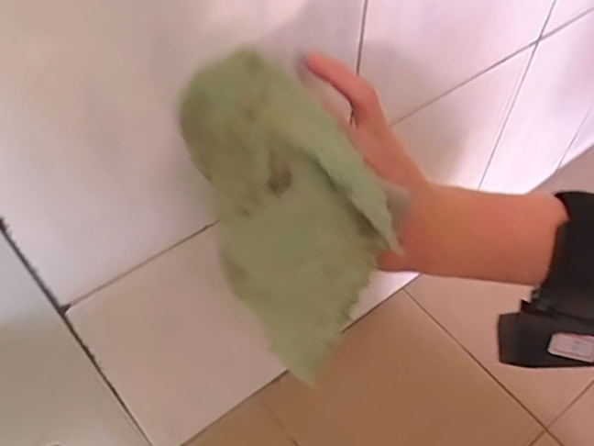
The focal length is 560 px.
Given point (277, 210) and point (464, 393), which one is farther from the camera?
point (464, 393)

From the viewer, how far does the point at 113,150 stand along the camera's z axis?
9.66 inches

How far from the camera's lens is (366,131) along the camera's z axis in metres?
0.280

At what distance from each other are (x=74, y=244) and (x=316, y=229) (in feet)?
0.383

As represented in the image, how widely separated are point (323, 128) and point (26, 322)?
0.593ft

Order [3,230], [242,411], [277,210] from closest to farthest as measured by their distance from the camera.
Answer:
[3,230] → [277,210] → [242,411]

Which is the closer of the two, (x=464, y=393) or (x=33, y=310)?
(x=33, y=310)

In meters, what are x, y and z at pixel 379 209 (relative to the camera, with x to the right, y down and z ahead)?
(0.038, -0.006, 0.260)

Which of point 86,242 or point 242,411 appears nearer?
point 86,242

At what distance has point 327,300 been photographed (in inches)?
11.51

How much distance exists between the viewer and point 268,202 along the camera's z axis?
267mm

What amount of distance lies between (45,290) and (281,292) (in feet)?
0.388

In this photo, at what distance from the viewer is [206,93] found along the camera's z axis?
24.4 centimetres

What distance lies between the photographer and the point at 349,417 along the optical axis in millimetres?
559

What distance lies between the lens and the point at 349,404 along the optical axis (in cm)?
56.7

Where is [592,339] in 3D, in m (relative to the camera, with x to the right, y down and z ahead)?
(0.157, 0.062, 0.298)

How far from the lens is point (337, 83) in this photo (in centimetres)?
27.5

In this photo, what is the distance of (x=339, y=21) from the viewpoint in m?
0.283

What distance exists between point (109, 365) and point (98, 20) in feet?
0.777

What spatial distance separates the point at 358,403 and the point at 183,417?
177 millimetres

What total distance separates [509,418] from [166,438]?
33.2cm

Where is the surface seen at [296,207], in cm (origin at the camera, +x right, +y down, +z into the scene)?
(0.0, -0.7, 27.0)

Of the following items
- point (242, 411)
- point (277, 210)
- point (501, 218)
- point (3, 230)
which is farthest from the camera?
point (242, 411)
